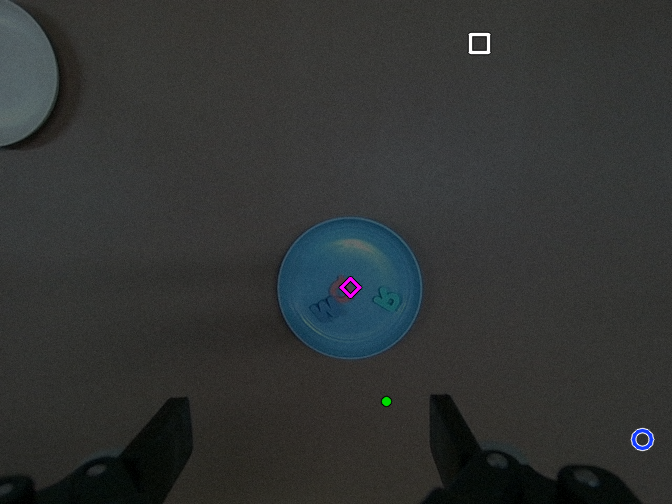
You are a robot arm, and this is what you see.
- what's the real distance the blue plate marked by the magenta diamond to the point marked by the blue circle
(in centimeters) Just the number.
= 48.3
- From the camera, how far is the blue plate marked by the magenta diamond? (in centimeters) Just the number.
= 56.9
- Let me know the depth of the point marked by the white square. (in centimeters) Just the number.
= 54.0
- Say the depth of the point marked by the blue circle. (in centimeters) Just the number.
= 58.9
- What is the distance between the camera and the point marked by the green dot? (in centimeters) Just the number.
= 59.4
